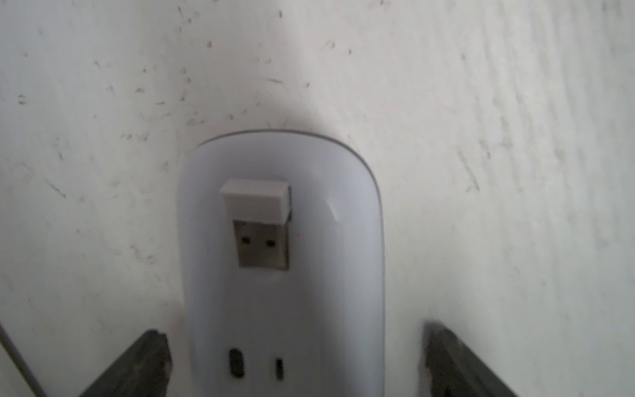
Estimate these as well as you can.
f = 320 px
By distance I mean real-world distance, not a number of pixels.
How far from the spot at pixel x=28, y=242 is the spot at pixel x=124, y=60? Roughly is fine. Say it as you would aloud.

eight centimetres

The spot at pixel x=36, y=123 to the spot at pixel x=456, y=177, how far? Roughly is fine. Say it as you would aloud.

thirteen centimetres

The spot at pixel x=448, y=354 and the spot at pixel x=394, y=223: distance? Roughly is fine. Say it as you would aloud.

three centimetres

